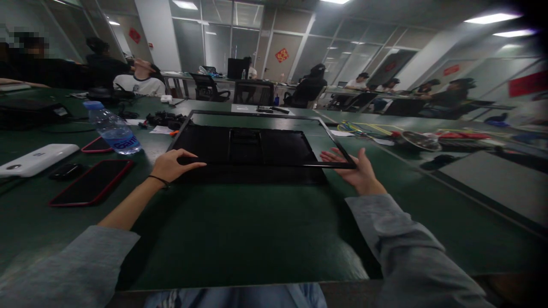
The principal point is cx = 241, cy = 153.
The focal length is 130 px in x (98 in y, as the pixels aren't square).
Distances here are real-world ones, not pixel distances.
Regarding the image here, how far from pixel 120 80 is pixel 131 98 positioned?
0.873m

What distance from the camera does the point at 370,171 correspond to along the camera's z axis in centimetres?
31.9

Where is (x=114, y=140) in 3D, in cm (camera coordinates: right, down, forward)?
(-39.0, -5.4, 40.6)

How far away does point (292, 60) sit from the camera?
16.410ft

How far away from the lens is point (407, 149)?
666 mm

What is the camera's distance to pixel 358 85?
4111 millimetres

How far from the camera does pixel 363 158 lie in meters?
0.338

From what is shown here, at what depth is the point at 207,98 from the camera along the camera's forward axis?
2496 millimetres

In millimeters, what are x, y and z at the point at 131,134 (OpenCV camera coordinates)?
(-349, -81, 416)

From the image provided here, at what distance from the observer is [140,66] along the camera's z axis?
1395 millimetres

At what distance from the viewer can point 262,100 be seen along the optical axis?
451.4cm

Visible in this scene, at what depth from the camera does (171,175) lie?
287mm

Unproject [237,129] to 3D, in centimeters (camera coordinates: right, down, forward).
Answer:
(-1.9, -12.8, 52.5)

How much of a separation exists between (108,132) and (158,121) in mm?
283
